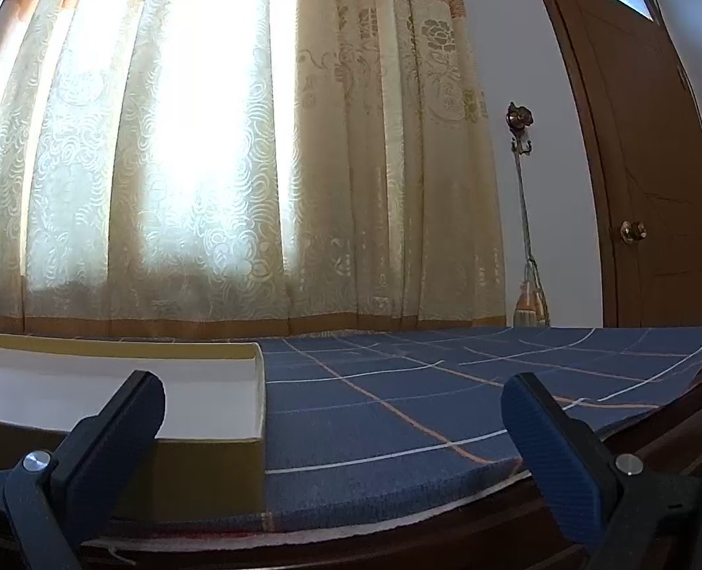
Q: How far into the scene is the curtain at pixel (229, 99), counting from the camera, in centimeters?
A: 62.7 centimeters
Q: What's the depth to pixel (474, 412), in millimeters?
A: 229 millimeters
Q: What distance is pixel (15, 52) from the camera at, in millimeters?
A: 509 millimeters
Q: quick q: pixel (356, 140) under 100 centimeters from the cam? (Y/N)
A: Y
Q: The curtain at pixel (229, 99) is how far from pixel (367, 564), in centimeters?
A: 69.4 centimeters
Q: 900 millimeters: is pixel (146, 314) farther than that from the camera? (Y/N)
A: N
